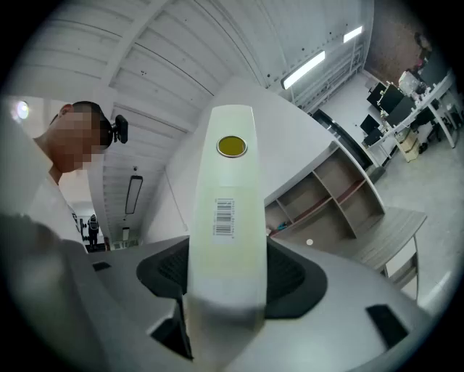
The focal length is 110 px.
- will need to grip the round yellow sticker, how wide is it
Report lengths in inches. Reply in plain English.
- Maybe 1.1 inches.
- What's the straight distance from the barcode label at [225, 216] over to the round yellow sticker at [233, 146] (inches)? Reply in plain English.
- That's roughly 2.5 inches.
